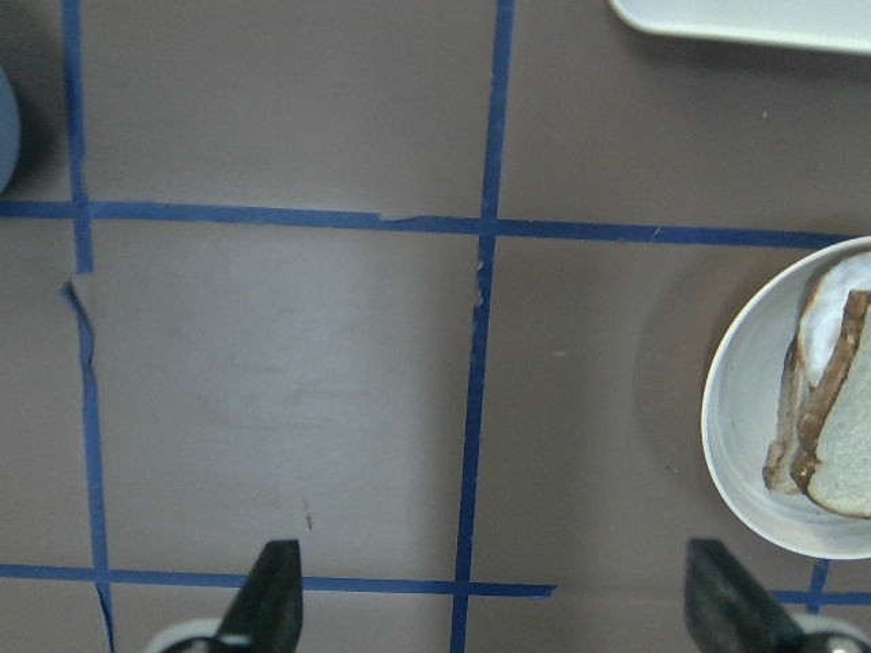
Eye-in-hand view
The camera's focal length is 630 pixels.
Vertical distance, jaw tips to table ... 23.6 centimetres
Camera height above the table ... 38.0 centimetres
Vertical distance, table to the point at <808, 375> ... 2.3 centimetres
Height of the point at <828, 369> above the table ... 3.0 centimetres
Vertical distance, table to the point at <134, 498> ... 0.0 centimetres
